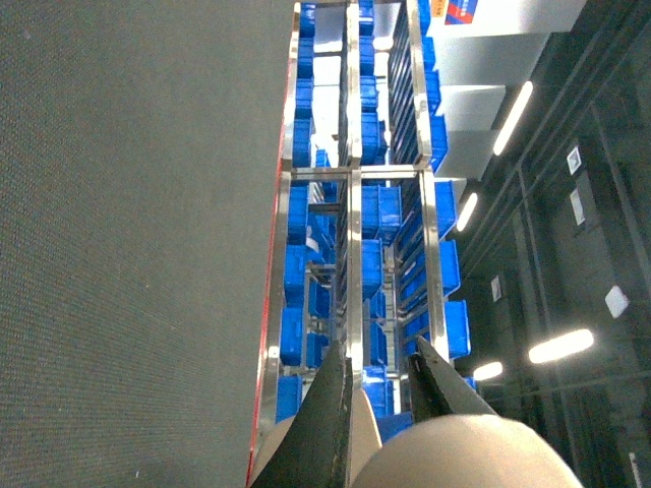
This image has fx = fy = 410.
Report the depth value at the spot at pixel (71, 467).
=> 218 millimeters
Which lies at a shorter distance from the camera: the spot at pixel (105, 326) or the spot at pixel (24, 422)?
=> the spot at pixel (24, 422)
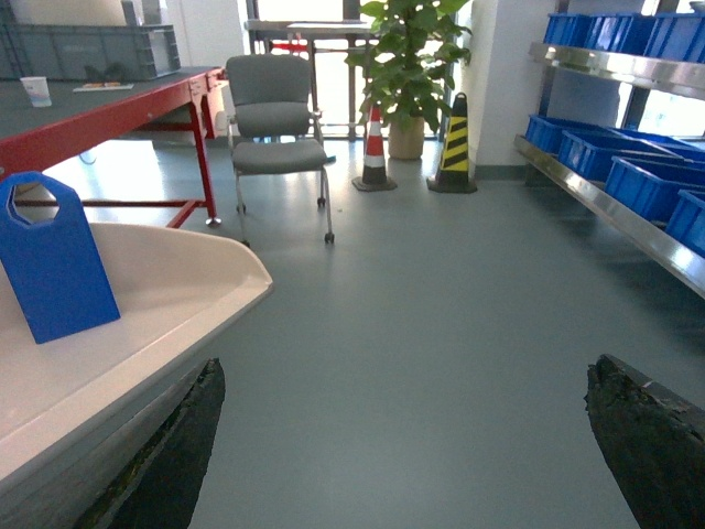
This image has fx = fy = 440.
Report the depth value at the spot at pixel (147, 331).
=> 266 millimeters
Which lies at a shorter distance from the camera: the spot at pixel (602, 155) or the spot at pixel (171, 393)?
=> the spot at pixel (171, 393)
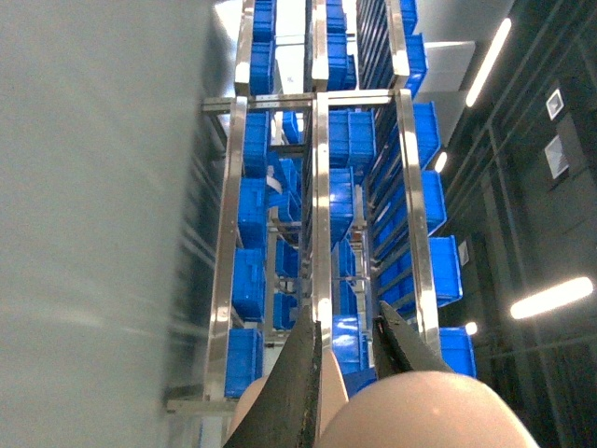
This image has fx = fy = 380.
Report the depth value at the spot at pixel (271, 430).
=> 67 millimeters
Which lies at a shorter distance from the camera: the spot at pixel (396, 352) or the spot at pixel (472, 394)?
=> the spot at pixel (472, 394)
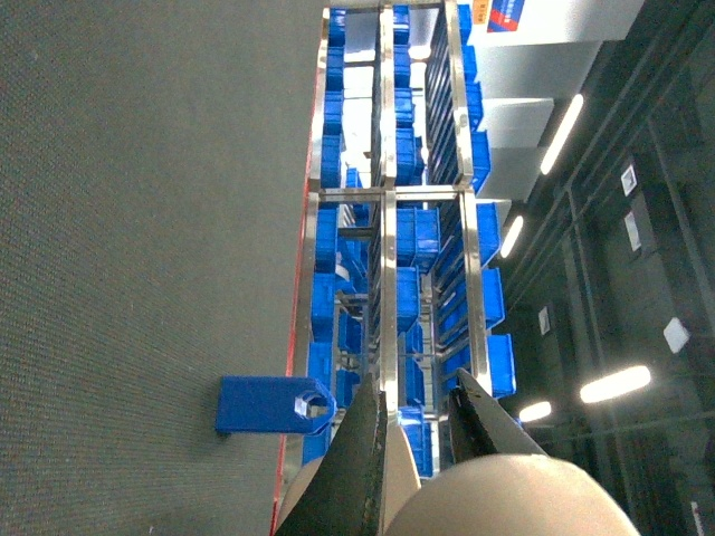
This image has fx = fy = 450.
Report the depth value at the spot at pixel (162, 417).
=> 303 millimeters
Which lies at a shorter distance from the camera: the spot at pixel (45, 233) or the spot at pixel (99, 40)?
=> the spot at pixel (45, 233)
